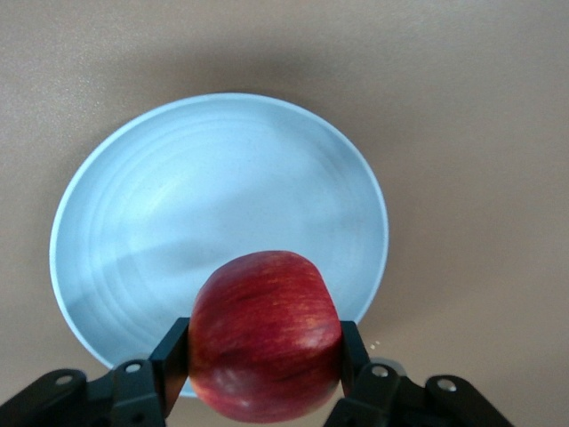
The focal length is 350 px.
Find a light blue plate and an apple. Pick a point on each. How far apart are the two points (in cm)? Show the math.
Light blue plate: at (210, 180), depth ≈ 20.7 cm
Apple: at (265, 331), depth ≈ 12.7 cm
Offset in the image plane ≈ 7.5 cm
Depth offset = 20.7 - 12.7 = 8.0 cm
Total distance = √(offset in the image plane² + depth offset²) = √(7.5² + 8.0²) = 11.0 cm
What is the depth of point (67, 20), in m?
0.170
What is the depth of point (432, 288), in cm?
29.2
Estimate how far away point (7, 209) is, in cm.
19.1
